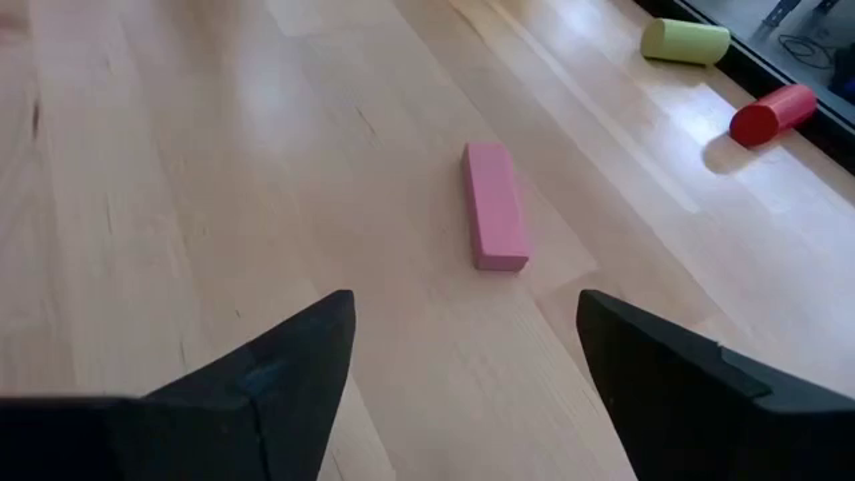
Input: Edge to edge, how wide is the pink bar block @ (494, 207)? Answer in centimeters. Digits only.
Output: 2.7
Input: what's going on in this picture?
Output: a dark two-fingered gripper is held over a light wooden surface with a few colored blocks on it.
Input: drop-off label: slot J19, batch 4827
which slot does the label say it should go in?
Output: it should go in slot J19.
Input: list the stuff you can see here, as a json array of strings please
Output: ["pink rectangular block", "red cylinder", "yellow-green cylinder", "black gripper fingers", "wooden surface", "dark cable"]
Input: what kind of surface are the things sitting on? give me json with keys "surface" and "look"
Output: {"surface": "wooden tabletop", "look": "light, smooth and a bit shiny"}
